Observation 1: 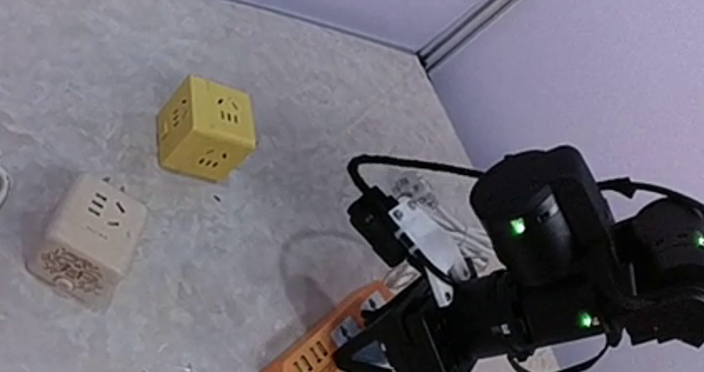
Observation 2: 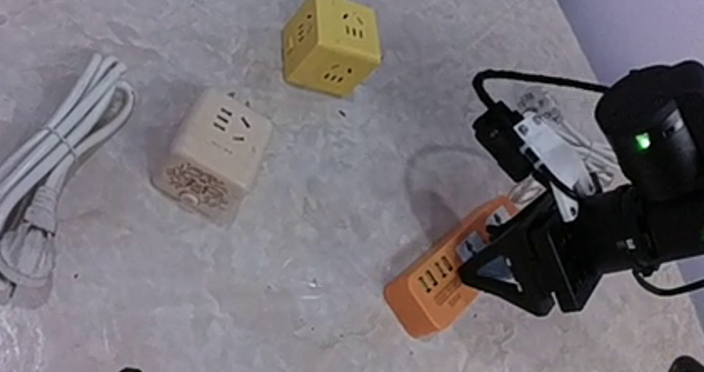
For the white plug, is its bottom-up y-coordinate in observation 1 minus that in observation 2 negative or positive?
negative
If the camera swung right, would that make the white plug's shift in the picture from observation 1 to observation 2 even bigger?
no
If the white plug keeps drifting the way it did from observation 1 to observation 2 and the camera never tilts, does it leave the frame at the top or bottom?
top
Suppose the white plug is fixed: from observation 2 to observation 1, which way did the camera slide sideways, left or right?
right
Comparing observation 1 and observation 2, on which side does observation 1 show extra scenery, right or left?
right
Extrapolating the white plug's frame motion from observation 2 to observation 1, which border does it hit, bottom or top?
bottom
